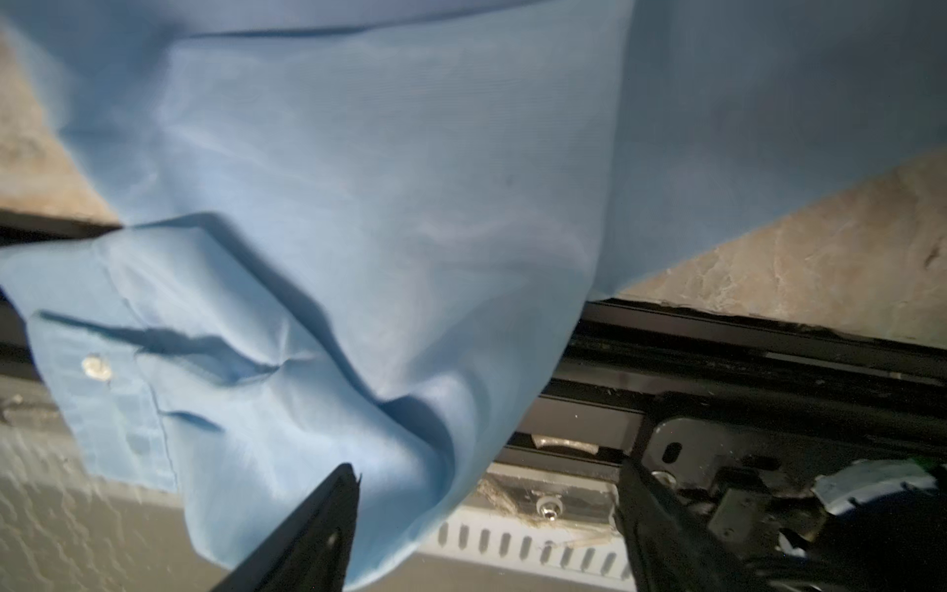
[request] What's the sideways correction so the jaws line up with the white button at (96, 369)?
A: left 157 millimeters
B: right 157 millimeters
[reply] A
